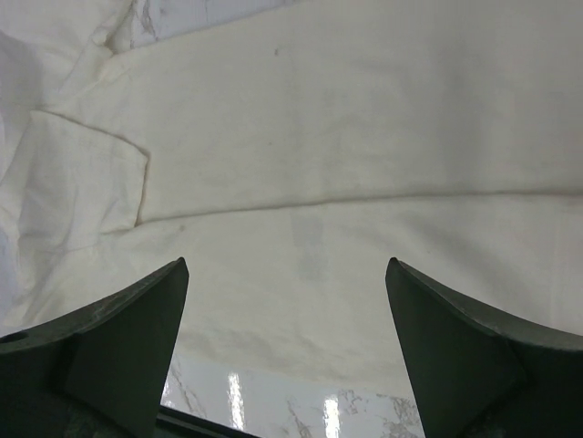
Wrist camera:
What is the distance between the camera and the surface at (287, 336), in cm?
33.6 cm

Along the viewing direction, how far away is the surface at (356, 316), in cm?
30.2 cm

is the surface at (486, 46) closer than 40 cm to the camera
Yep

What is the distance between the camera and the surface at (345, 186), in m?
0.287 m

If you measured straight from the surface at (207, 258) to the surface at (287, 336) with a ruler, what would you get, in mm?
110 mm

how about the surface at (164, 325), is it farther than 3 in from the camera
Yep

